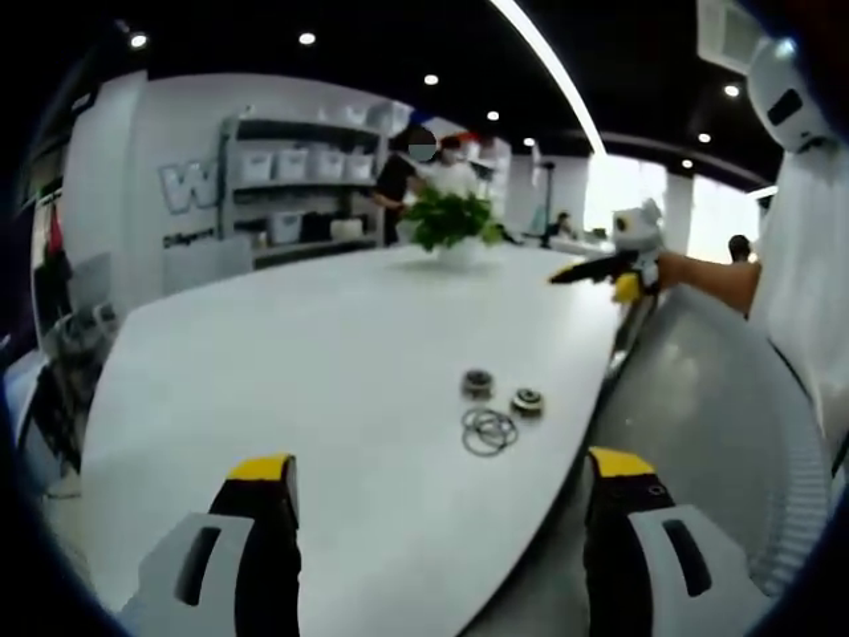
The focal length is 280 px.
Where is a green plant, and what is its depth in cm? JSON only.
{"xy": [446, 219], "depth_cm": 91.2}
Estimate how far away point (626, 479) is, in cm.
6.9
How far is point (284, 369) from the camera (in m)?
0.372
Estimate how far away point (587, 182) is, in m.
4.229
